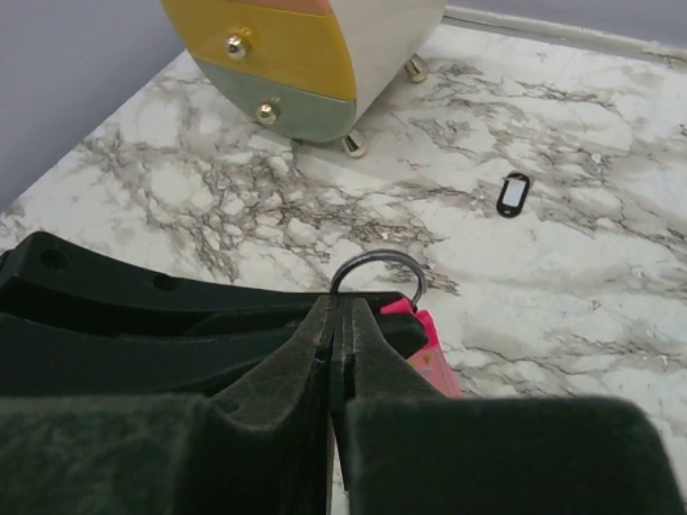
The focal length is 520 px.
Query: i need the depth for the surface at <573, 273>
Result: About 40.1 cm
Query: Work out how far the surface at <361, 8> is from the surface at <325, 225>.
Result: About 19.5 cm
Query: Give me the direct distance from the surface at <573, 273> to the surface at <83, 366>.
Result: About 36.6 cm
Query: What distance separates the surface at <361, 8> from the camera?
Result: About 39.7 cm
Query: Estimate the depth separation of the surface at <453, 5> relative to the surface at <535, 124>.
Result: About 14.2 cm
